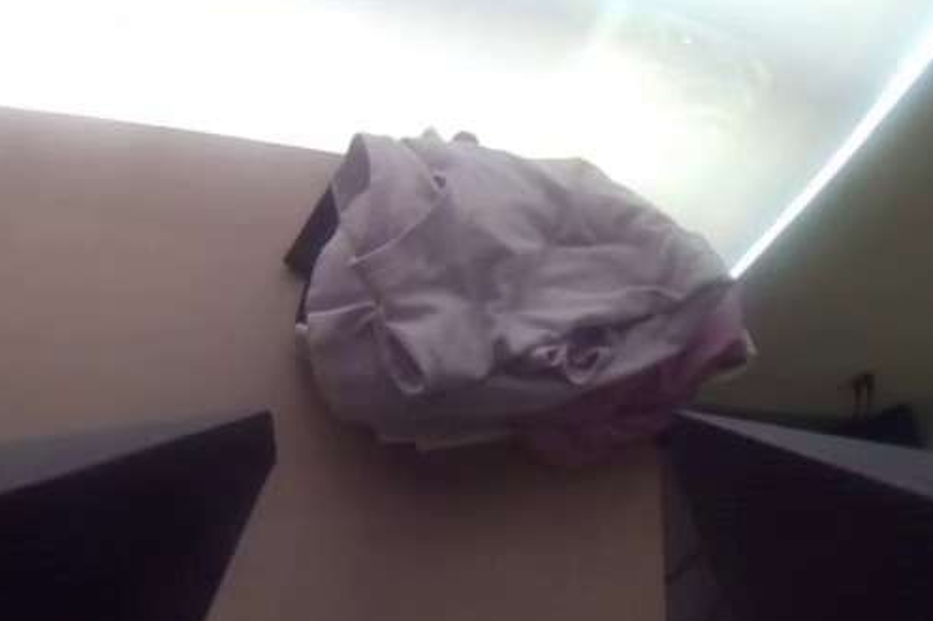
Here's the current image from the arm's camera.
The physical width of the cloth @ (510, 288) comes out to 29.0 centimetres.
